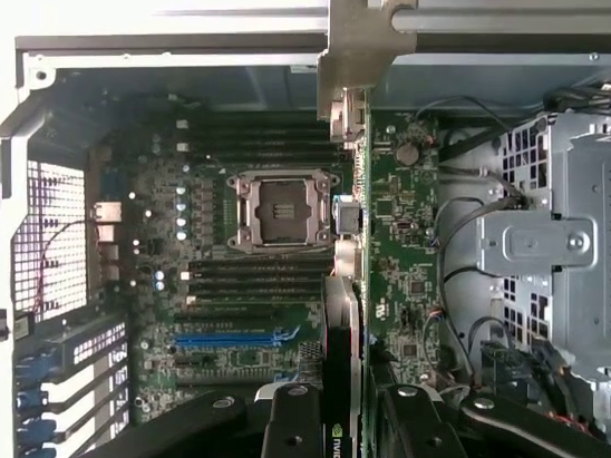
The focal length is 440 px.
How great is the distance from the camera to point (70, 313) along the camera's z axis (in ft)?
1.14

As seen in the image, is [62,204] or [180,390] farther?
[180,390]

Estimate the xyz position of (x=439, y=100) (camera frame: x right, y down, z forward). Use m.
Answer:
(0.113, -0.108, 0.363)

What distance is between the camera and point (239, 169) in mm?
404

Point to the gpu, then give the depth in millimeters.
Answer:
(347, 342), 130 millimeters

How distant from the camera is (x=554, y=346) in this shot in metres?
0.32

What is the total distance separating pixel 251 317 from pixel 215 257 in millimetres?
63

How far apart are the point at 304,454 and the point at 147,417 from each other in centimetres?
38.8

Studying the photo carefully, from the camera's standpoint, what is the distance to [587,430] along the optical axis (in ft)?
1.00

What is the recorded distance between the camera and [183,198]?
1.330 ft

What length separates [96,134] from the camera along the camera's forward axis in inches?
13.56

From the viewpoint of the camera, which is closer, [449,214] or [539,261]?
[539,261]

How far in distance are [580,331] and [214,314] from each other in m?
0.30

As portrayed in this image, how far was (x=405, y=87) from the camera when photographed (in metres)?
0.33

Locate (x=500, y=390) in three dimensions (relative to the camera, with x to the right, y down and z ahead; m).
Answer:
(0.150, 0.125, 0.331)

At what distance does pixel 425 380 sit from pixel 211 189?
0.864 ft

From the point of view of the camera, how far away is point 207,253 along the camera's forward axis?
40.6 cm

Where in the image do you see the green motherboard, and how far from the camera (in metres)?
[404,241], 0.402 metres

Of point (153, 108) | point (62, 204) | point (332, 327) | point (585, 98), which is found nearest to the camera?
point (332, 327)
